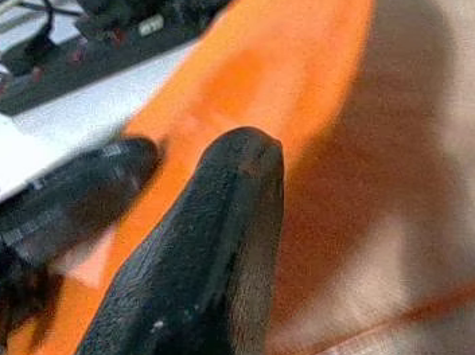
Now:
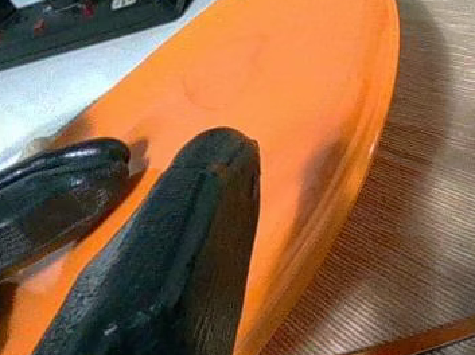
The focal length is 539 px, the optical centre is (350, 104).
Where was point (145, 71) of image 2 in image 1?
[171, 85]
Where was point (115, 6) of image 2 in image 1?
[143, 32]
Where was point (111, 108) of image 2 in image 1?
[141, 122]
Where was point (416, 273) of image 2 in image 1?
[431, 242]
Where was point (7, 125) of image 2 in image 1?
[51, 153]
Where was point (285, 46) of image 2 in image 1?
[296, 42]
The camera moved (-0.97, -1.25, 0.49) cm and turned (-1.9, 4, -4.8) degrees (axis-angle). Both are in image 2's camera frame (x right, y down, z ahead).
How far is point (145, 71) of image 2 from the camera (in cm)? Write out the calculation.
Match in image 1: (171, 85)
Lens distortion: small
Corrected for the turn = (171, 85) rotated by (1.9, -4, 4.8) degrees = (131, 49)
Parallax in y = 49 - 71 = -22 px
Pixels from centre = 49 - 104 = -55 px
Depth = (focal length * move down - pixels from centre * move ahead) / parallax = (539 * (-1.25) - (-55) * 0.49) / (-22) = (-673.75 - (-26.95)) / (-22) = -646.8 / (-22) = 29.4 cm
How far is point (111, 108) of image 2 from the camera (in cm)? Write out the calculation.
Match in image 1: (141, 122)
Lens distortion: small
Corrected for the turn = (141, 122) rotated by (1.9, -4, 4.8) degrees = (96, 85)
Parallax in y = 85 - 108 = -23 px
Pixels from centre = 85 - 104 = -19 px
Depth = (focal length * move down - pixels from centre * move ahead) / parallax = (539 * (-1.25) - (-19) * 0.49) / (-23) = (-673.75 - (-9.31)) / (-23) = -664.44 / (-23) = 28.9 cm
